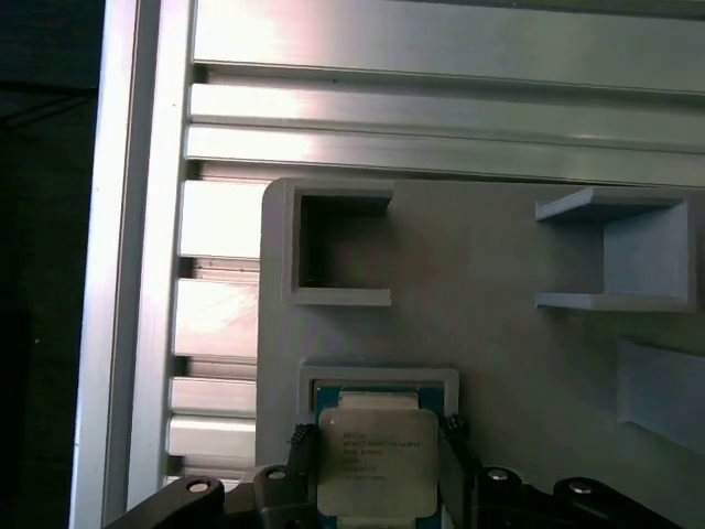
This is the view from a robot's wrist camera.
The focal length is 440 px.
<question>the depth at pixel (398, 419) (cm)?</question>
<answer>15.3cm.</answer>
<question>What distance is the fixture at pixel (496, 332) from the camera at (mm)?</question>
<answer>170mm.</answer>
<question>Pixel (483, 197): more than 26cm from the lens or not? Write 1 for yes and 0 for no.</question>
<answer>0</answer>
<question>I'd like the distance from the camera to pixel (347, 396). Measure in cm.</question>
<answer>15.6cm.</answer>
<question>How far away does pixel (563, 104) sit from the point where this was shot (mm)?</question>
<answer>180mm.</answer>
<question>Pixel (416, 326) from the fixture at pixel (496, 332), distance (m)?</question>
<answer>0.031m.</answer>
